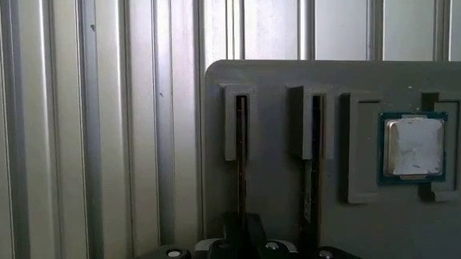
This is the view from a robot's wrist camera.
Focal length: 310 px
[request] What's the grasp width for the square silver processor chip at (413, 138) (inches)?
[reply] ~1.2 in
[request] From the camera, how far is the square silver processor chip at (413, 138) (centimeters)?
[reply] ~15.7 cm
